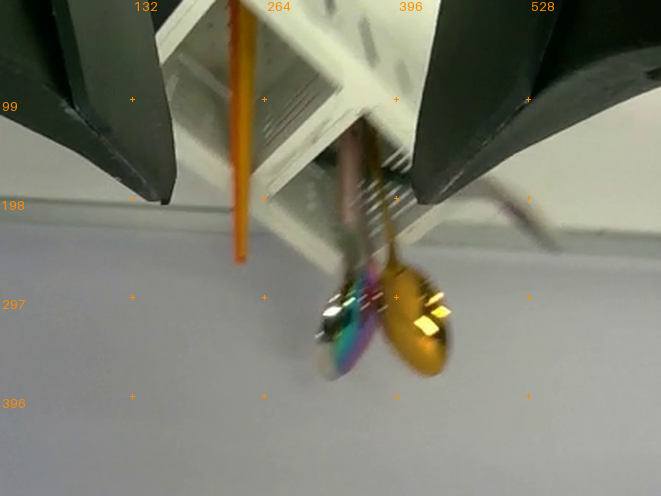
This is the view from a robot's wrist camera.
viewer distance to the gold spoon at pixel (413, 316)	36.9 cm
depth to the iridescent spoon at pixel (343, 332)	37.8 cm
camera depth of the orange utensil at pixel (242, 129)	35.0 cm
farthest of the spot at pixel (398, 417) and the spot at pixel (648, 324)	the spot at pixel (648, 324)
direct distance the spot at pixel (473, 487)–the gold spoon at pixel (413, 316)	11.1 cm
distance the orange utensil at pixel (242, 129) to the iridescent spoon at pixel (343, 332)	13.0 cm
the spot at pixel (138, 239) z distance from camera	53.5 cm
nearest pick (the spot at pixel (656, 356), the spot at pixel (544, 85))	the spot at pixel (544, 85)
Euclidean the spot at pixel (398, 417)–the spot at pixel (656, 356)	21.2 cm
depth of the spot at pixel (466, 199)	36.4 cm
